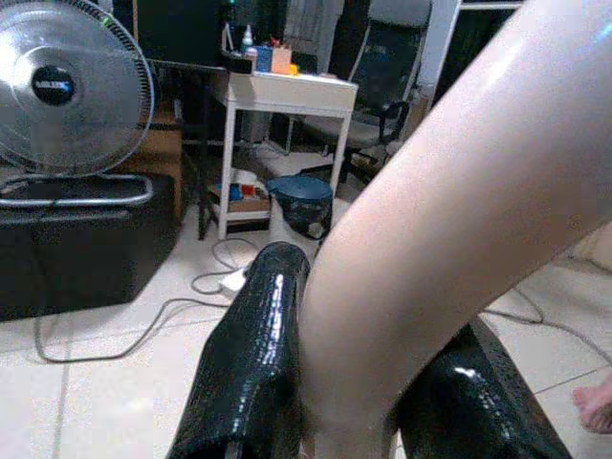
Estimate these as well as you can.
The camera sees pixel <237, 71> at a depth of 47.4 in.
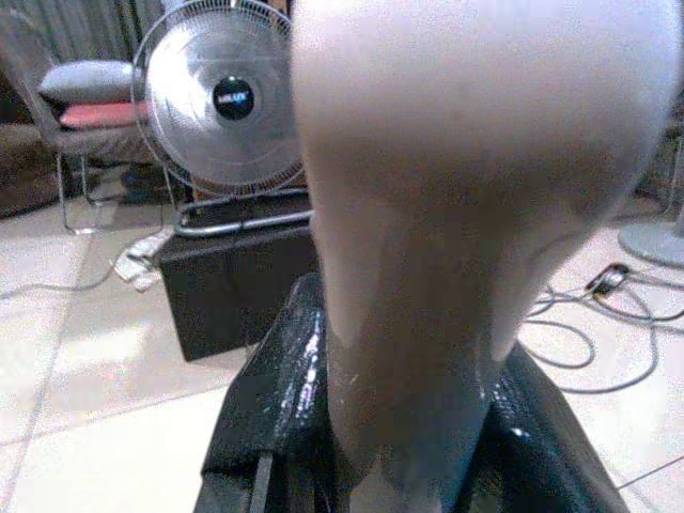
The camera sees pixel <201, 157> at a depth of 36.7 in.
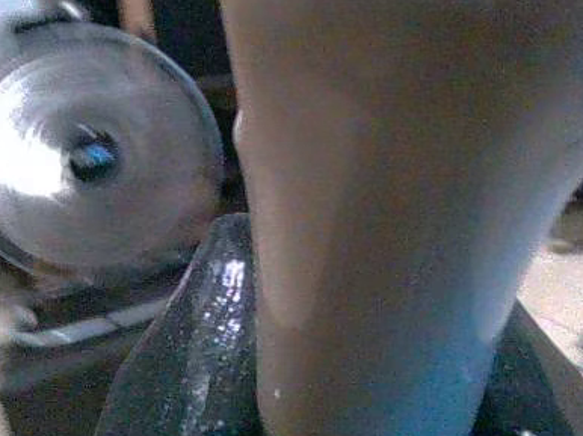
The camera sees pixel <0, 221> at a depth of 36.8 in.
